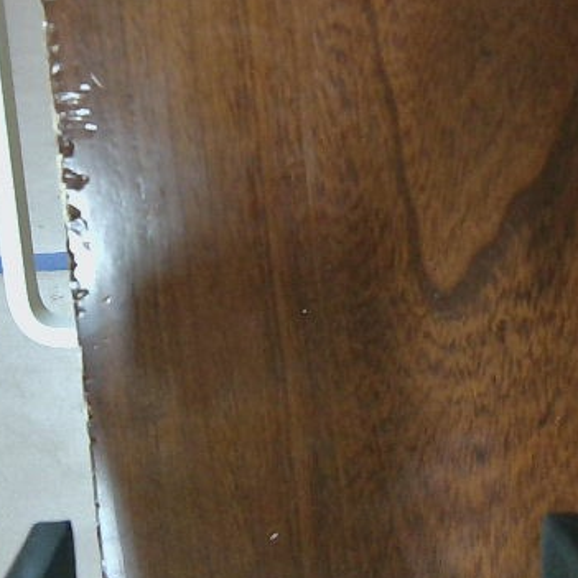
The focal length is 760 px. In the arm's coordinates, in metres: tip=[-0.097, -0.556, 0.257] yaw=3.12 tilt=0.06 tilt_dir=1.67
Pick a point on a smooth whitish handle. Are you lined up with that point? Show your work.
Smooth whitish handle: at (46, 326)
Going straight down, the gripper lands at: (288, 436)
Gap right in the image ≈ -0.078 m
Gap up in the image ≈ 0.019 m
Image right, in the arm's axes = (cos(yaw), sin(yaw)) = (cos(3.12), sin(3.12)) = (-1.000, 0.022)
Image up, in the arm's axes = (-sin(yaw), cos(yaw)) = (-0.022, -1.000)
Move = gap right × image right + gap up × image up = -0.078 × (-1.000, 0.022) + 0.019 × (-0.022, -1.000) = (0.078, -0.021) m
New position = tip + move = (-0.097, -0.556) + (0.078, -0.021) = (-0.019, -0.577) m
Length of the move = √(0.078² + (-0.021)²) = 0.081 m
Lined up (within 0.02 m)? 0.081 ≥ 0.02, so no
